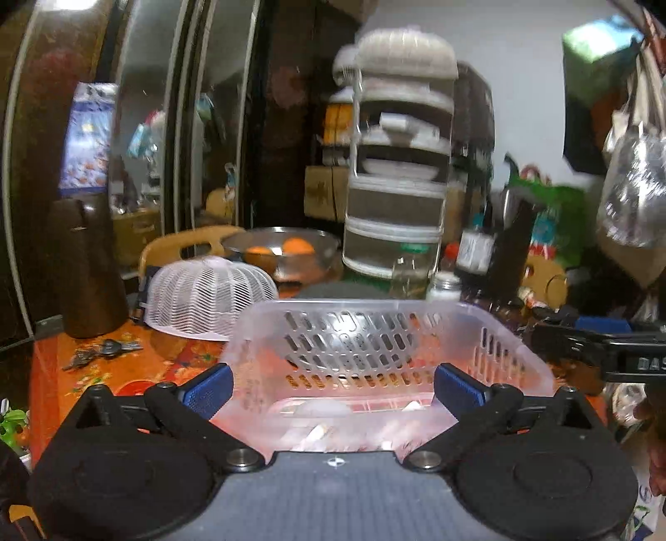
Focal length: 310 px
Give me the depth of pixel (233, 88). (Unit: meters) approx. 2.005 meters
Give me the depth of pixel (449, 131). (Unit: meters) approx. 0.614 meters
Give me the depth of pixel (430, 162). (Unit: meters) approx. 0.601 meters
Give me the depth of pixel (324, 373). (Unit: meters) approx. 0.371 meters
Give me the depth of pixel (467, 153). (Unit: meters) approx. 0.947 meters
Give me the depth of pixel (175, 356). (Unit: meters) approx. 0.438 meters
